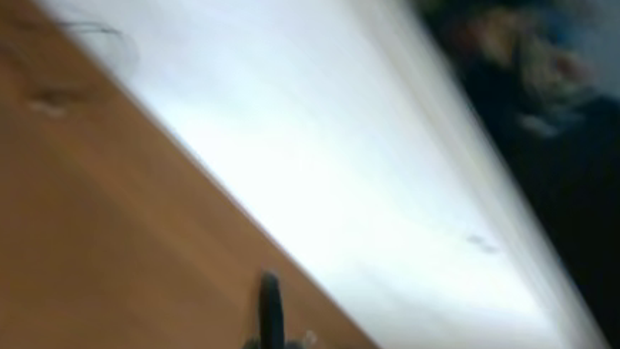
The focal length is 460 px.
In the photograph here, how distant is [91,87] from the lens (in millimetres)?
635

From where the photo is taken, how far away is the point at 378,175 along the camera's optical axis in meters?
0.661

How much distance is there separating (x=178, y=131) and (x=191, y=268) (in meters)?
0.212

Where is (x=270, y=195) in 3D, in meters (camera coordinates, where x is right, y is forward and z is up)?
(-0.066, 0.757, -0.036)

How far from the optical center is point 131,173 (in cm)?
64.7

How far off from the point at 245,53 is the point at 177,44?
96 millimetres

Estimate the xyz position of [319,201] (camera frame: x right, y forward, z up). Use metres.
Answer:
(0.015, 0.731, -0.043)

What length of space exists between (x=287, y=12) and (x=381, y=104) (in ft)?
0.515

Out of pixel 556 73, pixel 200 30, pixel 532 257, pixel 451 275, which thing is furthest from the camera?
pixel 556 73

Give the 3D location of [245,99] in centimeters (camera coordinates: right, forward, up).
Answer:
(-8.8, 63.1, 10.2)

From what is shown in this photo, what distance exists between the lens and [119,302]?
1.896ft

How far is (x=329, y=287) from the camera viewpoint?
894mm

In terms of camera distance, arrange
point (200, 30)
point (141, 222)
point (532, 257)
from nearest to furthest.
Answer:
point (200, 30), point (141, 222), point (532, 257)

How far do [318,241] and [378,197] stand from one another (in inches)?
6.46

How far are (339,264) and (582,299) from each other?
428mm

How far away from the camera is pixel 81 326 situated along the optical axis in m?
0.533

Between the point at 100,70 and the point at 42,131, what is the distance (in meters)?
0.136

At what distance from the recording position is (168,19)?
0.578 m

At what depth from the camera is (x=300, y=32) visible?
0.541 m

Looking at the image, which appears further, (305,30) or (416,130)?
(416,130)

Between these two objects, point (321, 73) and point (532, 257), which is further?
point (532, 257)

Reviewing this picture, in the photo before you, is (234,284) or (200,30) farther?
(234,284)

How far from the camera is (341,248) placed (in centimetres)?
80.0
